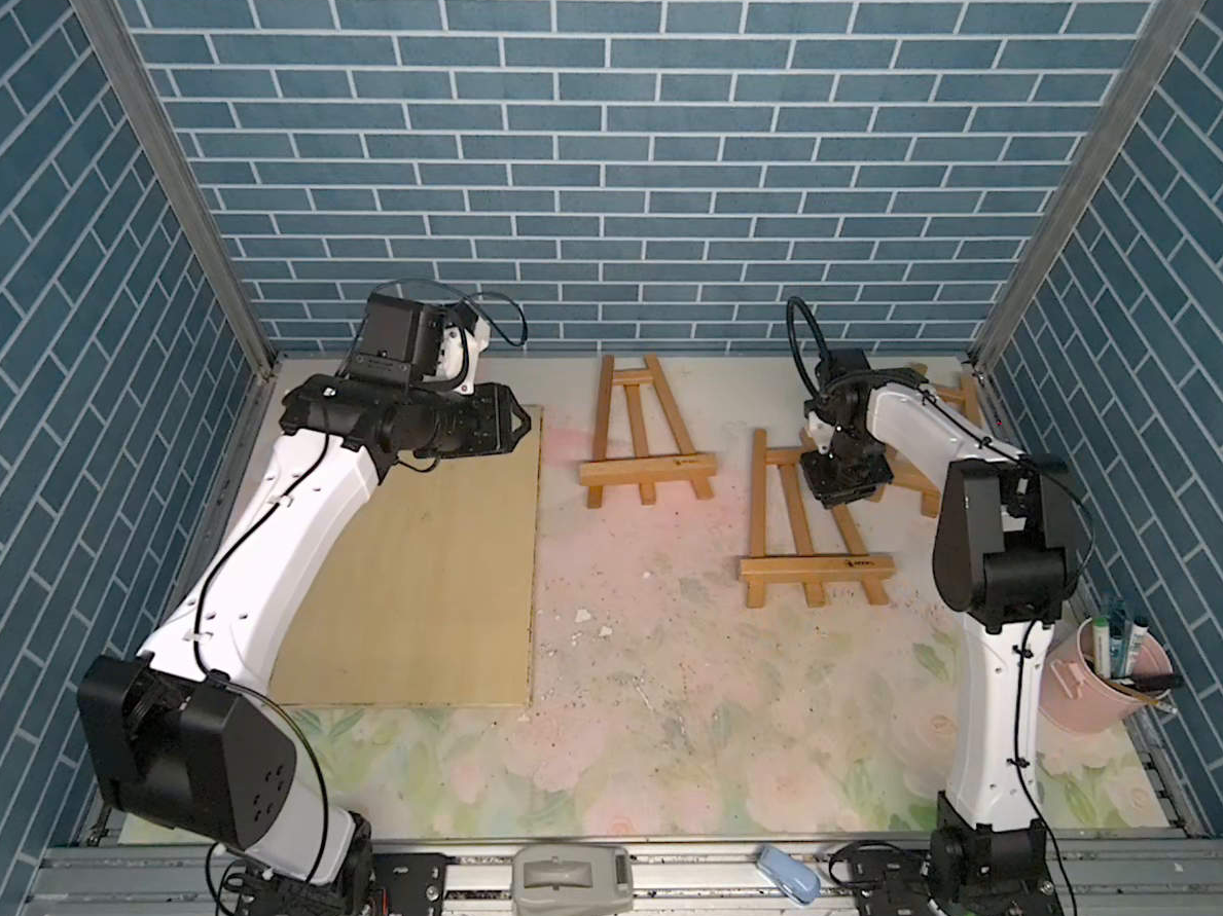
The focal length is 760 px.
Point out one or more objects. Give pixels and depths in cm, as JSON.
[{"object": "right plywood board", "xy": [426, 597], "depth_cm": 94.0}, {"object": "grey remote on rail", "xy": [552, 884], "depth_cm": 71.9}, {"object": "blue white object on rail", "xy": [793, 876], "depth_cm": 75.2}, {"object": "pens in pink cup", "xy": [1118, 637], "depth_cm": 82.4}]
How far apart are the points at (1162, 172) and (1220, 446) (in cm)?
33.2
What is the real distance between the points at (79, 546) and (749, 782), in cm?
77.7
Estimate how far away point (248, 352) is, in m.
1.225
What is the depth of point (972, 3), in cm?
85.6
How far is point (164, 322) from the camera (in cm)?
99.0
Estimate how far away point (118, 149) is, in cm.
89.9
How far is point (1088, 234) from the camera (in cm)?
102.2
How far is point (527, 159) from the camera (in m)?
1.003
